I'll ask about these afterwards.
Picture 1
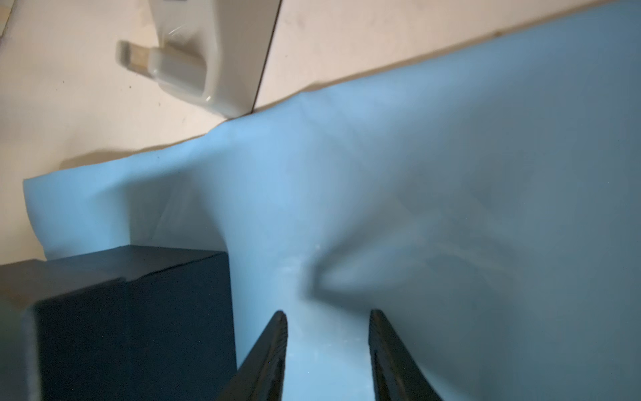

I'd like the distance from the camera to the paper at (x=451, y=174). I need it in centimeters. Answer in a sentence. It's 8.1 centimetres away.
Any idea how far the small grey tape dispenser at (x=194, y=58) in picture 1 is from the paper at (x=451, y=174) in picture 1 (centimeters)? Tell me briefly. approx 11.5 centimetres
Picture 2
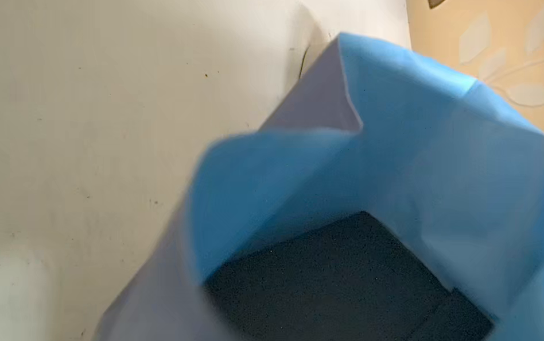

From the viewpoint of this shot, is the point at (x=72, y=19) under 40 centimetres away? Yes.
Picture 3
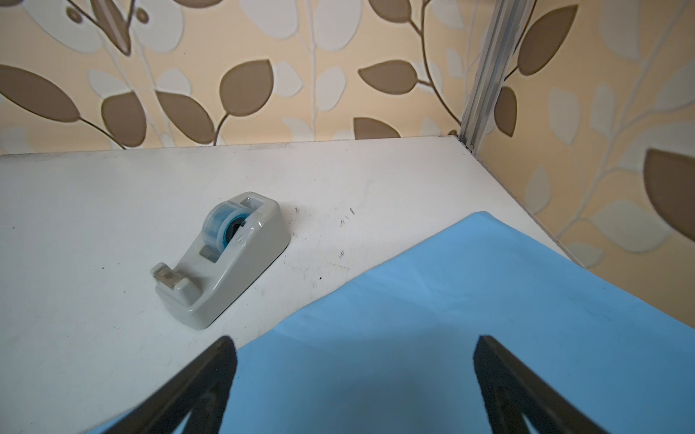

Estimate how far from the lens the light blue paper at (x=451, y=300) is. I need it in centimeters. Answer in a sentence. It's roughly 21.8 centimetres from the lens.
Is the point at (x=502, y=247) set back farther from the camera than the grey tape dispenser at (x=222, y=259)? Yes.
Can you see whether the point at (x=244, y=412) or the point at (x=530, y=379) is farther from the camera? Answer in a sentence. The point at (x=244, y=412), it's more distant.
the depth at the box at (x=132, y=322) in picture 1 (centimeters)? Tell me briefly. Looks like 8.9 centimetres.
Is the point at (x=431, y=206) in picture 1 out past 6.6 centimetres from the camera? Yes.
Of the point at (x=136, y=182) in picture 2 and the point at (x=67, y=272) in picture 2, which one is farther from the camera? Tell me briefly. The point at (x=136, y=182) in picture 2, by depth.
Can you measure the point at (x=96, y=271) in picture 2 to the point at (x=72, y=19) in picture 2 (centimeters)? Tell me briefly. 11.5 centimetres
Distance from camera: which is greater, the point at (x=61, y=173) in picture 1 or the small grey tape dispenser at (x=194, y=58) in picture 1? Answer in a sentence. The point at (x=61, y=173) in picture 1 is further.
